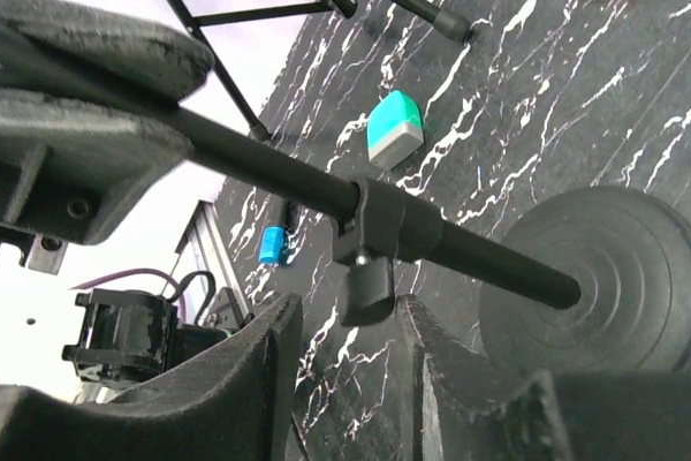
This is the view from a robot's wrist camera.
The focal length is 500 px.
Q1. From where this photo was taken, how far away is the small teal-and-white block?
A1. 373mm

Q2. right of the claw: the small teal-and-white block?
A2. yes

